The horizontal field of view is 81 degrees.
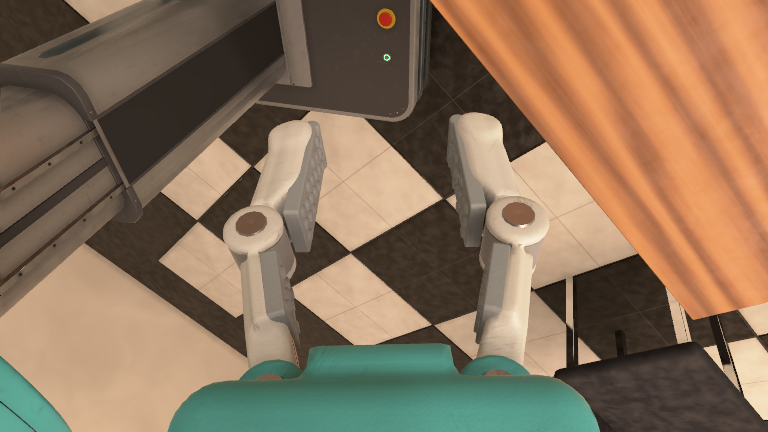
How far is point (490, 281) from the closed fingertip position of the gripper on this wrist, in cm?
4.8

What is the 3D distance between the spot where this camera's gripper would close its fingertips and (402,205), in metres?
1.74

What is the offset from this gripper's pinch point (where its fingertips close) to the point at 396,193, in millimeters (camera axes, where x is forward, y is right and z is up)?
(1706, 50, 77)

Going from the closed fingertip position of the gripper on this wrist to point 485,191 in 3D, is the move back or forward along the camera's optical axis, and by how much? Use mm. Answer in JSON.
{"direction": "back", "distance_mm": 18}

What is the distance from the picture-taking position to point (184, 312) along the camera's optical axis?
10.103 ft

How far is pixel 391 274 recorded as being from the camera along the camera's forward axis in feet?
7.11

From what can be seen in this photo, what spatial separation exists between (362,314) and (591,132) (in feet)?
6.58

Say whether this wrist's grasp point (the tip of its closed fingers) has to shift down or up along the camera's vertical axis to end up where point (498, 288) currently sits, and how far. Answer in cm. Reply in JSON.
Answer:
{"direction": "down", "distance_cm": 2.7}

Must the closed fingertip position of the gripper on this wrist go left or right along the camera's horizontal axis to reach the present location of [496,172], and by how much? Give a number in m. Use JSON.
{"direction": "right", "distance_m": 0.026}

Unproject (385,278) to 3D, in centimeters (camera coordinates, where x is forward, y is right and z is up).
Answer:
(219.9, 0.7, -30.6)

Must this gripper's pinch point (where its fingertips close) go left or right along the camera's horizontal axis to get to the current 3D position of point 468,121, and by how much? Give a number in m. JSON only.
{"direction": "right", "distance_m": 0.021}

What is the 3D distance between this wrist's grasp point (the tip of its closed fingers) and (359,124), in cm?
157.7

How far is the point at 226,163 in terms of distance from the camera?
6.556 ft

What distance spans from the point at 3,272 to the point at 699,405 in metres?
1.76

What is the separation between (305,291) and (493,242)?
2456mm

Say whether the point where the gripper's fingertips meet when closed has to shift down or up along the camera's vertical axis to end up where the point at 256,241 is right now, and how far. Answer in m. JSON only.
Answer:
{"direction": "down", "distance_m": 0.019}

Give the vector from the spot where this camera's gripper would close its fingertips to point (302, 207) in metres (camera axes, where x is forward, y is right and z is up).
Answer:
(-0.018, -0.019, -0.012)

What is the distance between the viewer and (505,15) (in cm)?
54.2

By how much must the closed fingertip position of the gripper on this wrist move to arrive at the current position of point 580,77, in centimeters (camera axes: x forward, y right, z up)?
(44.4, 24.6, 16.0)

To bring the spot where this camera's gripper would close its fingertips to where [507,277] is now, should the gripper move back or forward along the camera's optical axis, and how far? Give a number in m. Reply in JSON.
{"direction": "back", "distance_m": 0.035}
